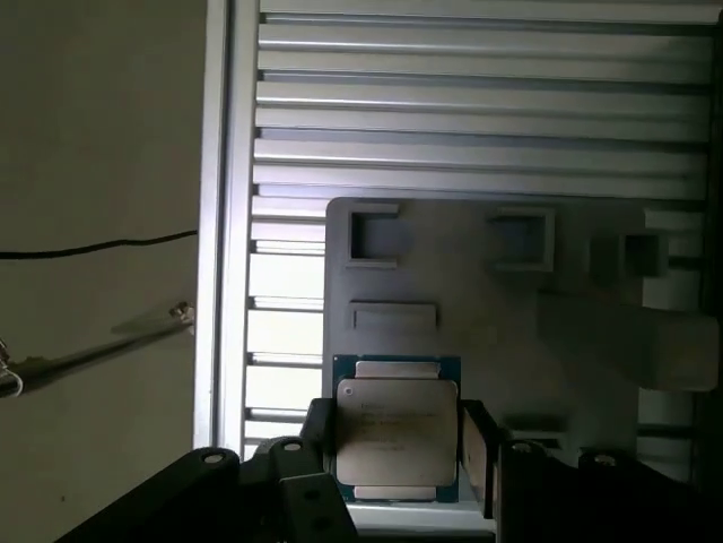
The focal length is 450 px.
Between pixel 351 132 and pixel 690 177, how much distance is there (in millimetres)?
236

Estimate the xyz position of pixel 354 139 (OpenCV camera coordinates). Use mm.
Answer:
(-6, -96, 311)

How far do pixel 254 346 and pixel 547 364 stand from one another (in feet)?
0.668

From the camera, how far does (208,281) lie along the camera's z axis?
0.314m

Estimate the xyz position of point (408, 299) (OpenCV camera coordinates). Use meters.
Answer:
(0.031, 0.015, 0.305)

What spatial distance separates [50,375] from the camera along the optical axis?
44.6 centimetres

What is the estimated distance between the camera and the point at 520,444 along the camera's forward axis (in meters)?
0.116

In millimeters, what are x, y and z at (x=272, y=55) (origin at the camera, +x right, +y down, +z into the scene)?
(-63, -154, 310)

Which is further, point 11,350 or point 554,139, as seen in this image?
point 11,350

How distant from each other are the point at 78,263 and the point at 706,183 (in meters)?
1.292

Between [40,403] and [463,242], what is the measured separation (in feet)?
4.343

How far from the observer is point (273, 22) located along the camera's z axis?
0.311m

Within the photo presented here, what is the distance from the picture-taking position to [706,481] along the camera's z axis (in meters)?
0.299

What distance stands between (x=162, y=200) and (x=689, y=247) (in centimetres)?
113.7

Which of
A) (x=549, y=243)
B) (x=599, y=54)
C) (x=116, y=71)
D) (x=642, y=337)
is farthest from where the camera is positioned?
(x=116, y=71)

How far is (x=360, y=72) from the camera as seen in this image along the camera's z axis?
0.310 m

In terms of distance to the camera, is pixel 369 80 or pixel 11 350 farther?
pixel 11 350

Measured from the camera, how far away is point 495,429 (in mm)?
133

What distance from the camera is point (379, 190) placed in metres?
0.312

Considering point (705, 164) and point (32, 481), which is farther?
point (32, 481)

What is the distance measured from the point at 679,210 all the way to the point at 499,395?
17.8cm

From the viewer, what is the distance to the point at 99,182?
114.6 cm

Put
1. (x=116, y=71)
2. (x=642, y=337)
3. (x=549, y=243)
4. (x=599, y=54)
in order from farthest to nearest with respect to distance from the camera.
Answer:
(x=116, y=71), (x=599, y=54), (x=549, y=243), (x=642, y=337)
